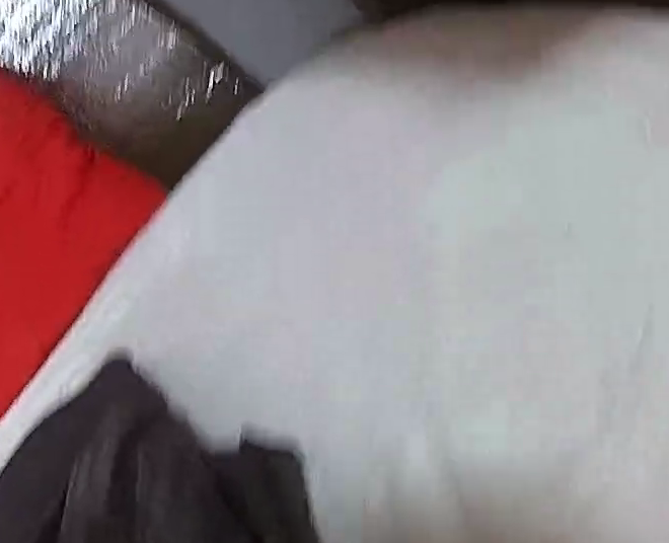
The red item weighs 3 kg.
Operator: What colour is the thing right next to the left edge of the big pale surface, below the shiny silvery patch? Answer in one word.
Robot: Red
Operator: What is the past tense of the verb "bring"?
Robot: The past tense of "bring" is "brought".
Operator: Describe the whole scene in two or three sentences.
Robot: A large, pale surface with a curved edge fills most of this blurry close-up. Something bright red is at the left, with a shiny, silvery patch above it in the top left corner. A dark, uneven shape juts in at the bottom left.
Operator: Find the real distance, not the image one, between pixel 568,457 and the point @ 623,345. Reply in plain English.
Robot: About 4.5 centimetres.
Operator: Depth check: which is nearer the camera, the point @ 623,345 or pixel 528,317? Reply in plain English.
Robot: It looks like the point @ 623,345 is nearer.
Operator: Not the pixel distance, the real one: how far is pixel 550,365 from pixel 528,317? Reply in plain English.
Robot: That's roughly 2.6 centimetres.
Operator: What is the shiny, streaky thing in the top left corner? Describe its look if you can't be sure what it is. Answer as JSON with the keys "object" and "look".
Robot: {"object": "unclear", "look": "a silvery, reflective surface with bright streaks that turns dark brown lower down"}
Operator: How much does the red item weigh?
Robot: The red item weighs 3 kg.
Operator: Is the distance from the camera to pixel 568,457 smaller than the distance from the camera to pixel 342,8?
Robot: Yes
